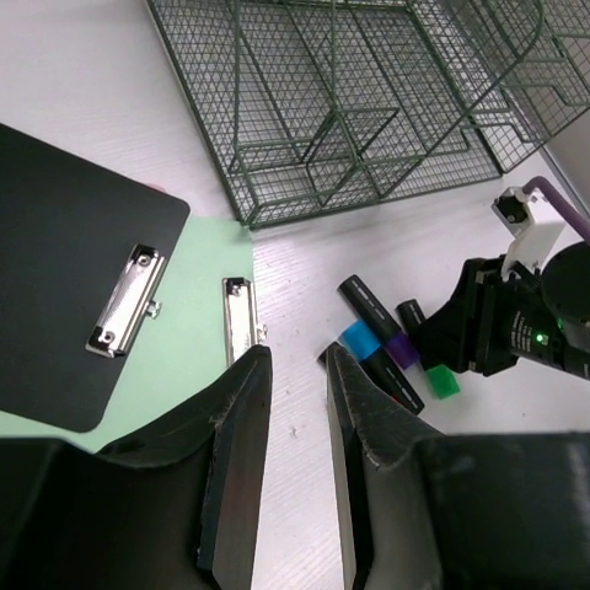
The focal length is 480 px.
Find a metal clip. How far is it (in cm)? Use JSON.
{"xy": [132, 301], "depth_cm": 38.7}
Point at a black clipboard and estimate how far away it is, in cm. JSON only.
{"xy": [31, 228], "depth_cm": 38.1}
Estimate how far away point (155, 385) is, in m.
0.38
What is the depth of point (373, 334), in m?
0.46
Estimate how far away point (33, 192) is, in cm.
39.2
